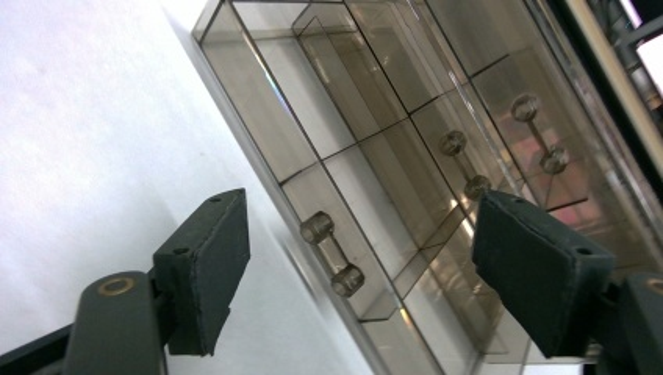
distance the point at [340, 313] to the point at [526, 124] (mm) ... 116
Euclidean distance the point at [418, 280] to the box @ [376, 157] (mm) ... 75
the point at [344, 97] observed depth (mm) ... 195
the point at [418, 280] camera distance (mm) ... 194
